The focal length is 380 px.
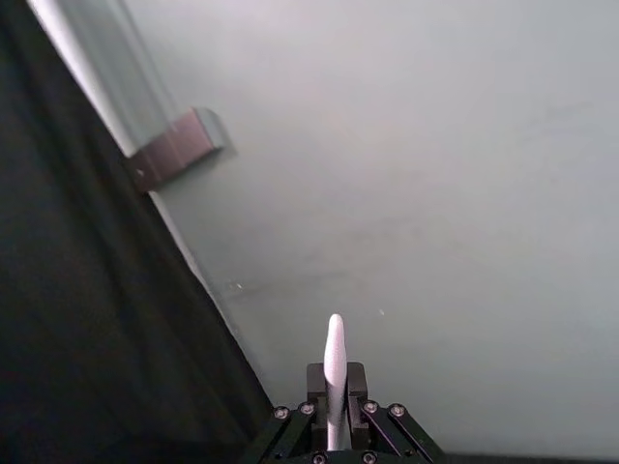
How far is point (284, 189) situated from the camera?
2.483ft

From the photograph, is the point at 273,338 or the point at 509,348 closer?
the point at 509,348

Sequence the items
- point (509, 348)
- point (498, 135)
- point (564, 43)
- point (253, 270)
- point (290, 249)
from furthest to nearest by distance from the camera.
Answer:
point (253, 270) > point (290, 249) > point (509, 348) > point (498, 135) > point (564, 43)

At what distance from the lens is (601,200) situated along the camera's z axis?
20.95 inches

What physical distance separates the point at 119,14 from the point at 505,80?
74.4 cm

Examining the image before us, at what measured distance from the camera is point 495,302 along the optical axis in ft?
2.13

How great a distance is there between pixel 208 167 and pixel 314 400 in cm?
74.0

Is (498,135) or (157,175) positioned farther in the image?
(157,175)

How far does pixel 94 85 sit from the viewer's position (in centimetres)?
85.1

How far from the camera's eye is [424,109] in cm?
59.3

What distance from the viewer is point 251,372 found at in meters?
0.97

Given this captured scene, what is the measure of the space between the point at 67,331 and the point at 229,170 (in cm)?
48.1

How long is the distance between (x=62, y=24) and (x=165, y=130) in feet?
1.13

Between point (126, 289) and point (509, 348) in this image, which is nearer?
point (509, 348)

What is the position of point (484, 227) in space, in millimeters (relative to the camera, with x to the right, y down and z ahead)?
(284, -8, 615)

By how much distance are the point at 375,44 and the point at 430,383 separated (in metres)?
0.64

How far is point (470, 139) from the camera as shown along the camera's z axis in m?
0.58

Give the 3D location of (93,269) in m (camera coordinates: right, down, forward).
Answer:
(-0.478, 0.081, 0.840)

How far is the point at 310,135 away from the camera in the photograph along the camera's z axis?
2.271 feet

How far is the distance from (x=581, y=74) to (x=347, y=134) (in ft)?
1.10

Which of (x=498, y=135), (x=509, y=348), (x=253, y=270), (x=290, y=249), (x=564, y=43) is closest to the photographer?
(x=564, y=43)

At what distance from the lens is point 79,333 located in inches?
31.81

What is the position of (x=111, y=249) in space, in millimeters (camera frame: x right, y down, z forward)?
(-450, 39, 864)
